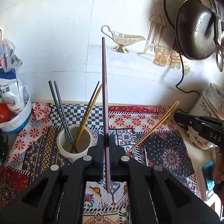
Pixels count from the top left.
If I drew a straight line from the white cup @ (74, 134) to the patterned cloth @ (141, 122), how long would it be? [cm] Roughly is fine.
29 cm

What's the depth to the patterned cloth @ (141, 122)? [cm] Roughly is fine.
45 cm

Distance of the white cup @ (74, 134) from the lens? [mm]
268 mm

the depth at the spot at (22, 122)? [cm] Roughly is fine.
26 cm

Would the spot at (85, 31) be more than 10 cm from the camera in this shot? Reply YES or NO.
YES

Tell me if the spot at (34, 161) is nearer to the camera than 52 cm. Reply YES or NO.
YES

